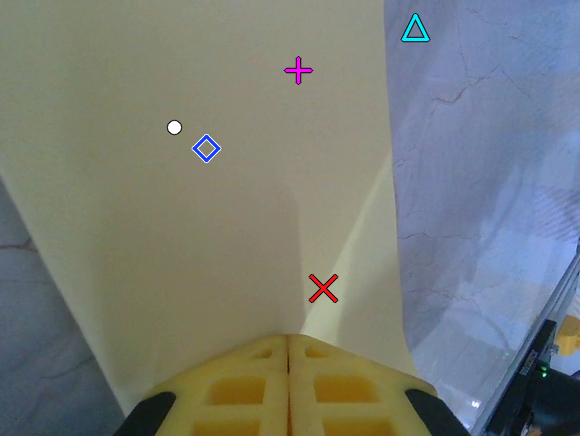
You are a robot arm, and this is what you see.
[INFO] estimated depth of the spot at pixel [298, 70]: 8.1 centimetres
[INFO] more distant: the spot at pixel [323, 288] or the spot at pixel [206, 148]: the spot at pixel [323, 288]
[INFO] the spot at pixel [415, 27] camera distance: 11.1 centimetres
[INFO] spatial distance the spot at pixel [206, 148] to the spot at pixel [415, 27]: 8.4 centimetres
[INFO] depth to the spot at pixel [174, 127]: 6.4 centimetres
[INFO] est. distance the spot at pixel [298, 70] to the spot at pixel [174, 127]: 3.4 centimetres
